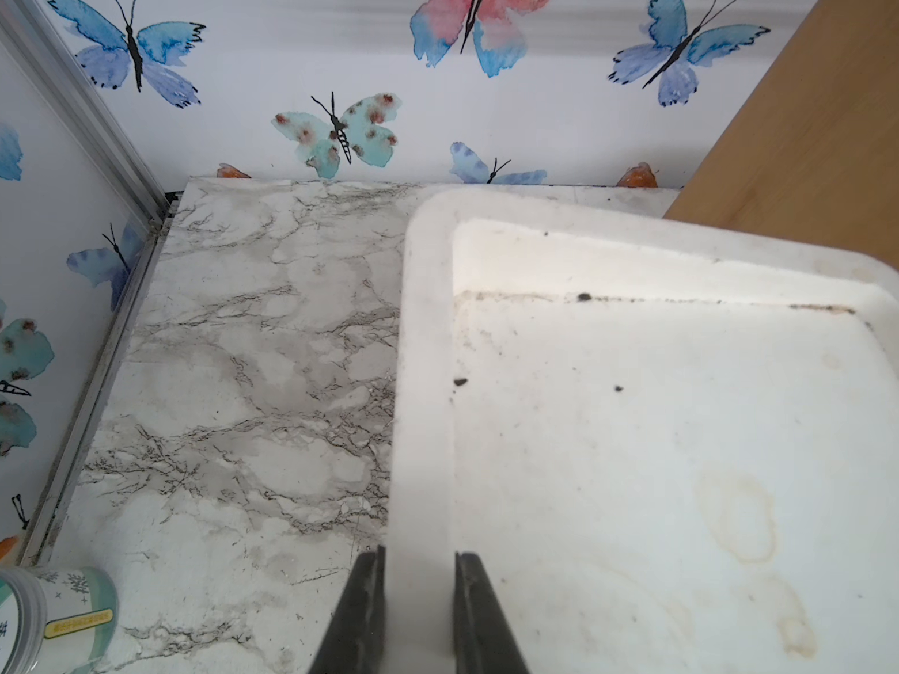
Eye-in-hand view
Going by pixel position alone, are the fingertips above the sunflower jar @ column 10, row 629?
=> Yes.
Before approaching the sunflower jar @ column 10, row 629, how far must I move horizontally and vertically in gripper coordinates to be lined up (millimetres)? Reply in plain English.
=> The sideways and vertical offset from the gripper's axis to the sunflower jar @ column 10, row 629 is 244 mm to the left and 158 mm down.
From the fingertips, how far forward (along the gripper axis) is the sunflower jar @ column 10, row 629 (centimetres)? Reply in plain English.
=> Along the gripper's pointing direction, the sunflower jar @ column 10, row 629 lies ahead of the fingertips by 7.5 cm.
